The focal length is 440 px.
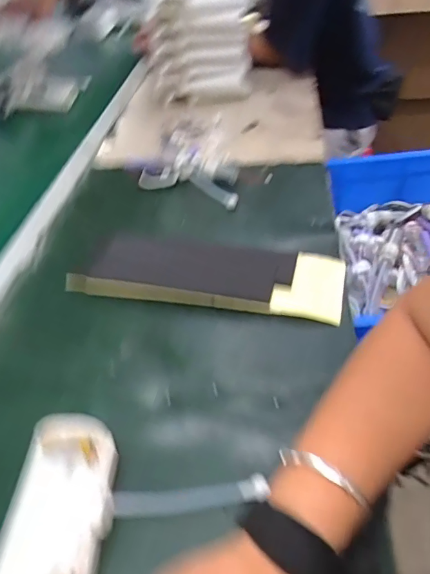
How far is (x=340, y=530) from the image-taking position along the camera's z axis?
0.239 meters

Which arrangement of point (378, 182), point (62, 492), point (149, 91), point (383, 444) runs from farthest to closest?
point (149, 91) > point (378, 182) > point (62, 492) > point (383, 444)

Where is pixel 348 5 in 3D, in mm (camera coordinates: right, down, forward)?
(316, -662, 1041)

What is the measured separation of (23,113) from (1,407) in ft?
2.688

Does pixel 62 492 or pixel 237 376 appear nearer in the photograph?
pixel 62 492

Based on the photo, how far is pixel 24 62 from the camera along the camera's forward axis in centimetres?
106.6

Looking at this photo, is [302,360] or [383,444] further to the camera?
[302,360]

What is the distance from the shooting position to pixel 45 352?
0.469m

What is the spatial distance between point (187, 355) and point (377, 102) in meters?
1.217

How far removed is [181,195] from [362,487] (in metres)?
0.515

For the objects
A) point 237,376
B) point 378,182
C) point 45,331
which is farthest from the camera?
point 378,182

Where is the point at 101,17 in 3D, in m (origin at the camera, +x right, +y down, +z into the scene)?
(-0.343, -0.824, 1.413)

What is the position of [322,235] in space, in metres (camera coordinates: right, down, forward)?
(0.144, -0.068, 0.579)

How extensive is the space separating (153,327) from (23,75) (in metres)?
0.886

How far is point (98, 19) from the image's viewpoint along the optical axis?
142.1 centimetres

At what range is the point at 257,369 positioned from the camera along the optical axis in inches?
16.99

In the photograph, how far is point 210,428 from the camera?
39.4 cm

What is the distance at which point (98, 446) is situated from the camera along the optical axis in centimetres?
34.8

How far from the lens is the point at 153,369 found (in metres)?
0.445

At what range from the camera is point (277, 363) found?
432mm

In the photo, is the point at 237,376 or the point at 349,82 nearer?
the point at 237,376

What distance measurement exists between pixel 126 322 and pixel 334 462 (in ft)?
0.963

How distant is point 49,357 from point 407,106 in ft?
5.543
